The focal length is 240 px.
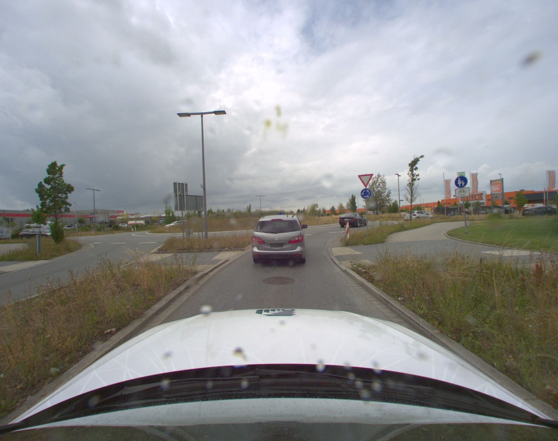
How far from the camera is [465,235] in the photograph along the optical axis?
11.6m

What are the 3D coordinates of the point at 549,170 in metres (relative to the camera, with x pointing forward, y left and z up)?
(55.47, -60.45, 11.06)

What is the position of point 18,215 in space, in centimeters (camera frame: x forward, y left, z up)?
(7665, 8579, 175)

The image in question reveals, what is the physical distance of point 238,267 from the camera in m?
7.45

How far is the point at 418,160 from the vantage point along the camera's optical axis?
21.3 meters

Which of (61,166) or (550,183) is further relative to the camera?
(550,183)

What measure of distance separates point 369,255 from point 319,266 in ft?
7.88

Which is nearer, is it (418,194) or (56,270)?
(56,270)

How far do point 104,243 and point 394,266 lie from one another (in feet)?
68.0

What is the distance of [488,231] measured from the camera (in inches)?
503

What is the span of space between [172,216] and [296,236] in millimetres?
61623

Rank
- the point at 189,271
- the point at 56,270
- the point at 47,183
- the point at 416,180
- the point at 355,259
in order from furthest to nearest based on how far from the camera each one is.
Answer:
the point at 416,180 > the point at 47,183 > the point at 56,270 > the point at 355,259 > the point at 189,271

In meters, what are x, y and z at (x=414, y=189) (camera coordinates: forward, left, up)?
(21.86, -12.08, 2.77)

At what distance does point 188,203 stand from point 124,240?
1010 cm

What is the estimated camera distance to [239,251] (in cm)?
1065

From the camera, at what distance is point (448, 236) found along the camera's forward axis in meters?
12.1

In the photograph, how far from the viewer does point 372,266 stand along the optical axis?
6185 mm

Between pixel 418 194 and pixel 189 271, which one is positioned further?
pixel 418 194

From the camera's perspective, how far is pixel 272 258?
724cm

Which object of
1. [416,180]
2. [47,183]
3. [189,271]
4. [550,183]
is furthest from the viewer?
[550,183]

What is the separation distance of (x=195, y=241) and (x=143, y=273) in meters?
6.31

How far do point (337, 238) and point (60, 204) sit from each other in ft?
65.4

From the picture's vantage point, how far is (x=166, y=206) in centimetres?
6293
